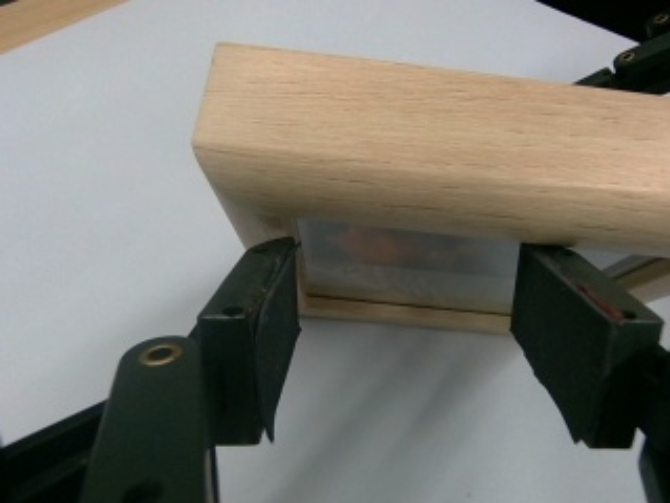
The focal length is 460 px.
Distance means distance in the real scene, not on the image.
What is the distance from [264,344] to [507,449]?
0.13 metres

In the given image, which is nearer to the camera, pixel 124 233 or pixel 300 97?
pixel 300 97

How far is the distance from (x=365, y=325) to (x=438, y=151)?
0.412 feet

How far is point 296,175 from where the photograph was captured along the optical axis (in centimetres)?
7.9

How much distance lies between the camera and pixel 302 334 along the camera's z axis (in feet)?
0.63

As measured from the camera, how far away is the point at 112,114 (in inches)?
10.28

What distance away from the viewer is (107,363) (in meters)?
0.18

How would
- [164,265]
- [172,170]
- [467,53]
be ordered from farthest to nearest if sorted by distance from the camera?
[467,53], [172,170], [164,265]

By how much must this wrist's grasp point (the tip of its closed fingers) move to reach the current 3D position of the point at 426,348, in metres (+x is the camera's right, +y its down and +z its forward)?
(0.022, 0.033, 0.075)

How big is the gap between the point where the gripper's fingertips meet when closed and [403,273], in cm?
3.5

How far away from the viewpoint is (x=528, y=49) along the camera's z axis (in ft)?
1.06

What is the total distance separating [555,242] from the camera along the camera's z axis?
86 millimetres

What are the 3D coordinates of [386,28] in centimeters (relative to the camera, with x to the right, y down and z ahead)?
(3.8, -16.3, 32.9)

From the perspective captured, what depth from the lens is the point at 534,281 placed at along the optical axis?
0.09 meters

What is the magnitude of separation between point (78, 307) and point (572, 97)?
19.4 centimetres

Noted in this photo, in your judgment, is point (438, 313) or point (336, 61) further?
point (438, 313)

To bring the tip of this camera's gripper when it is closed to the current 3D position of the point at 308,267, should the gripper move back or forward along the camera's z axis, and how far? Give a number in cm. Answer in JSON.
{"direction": "forward", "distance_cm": 3.4}

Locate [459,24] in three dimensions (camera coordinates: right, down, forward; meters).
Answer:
(0.095, -0.173, 0.339)

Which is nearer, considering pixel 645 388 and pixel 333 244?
pixel 645 388

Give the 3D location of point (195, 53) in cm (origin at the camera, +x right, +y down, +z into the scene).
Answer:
(-9.0, -12.8, 29.9)

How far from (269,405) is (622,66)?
0.612 ft

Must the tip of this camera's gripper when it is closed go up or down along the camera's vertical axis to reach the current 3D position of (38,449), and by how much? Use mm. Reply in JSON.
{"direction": "down", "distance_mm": 19}

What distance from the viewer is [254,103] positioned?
0.08m

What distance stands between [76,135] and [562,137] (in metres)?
0.25

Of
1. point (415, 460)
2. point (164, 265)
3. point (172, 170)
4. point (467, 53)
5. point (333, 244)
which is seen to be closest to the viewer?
point (333, 244)

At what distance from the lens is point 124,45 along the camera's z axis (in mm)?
300

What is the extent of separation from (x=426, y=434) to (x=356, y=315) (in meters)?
0.05
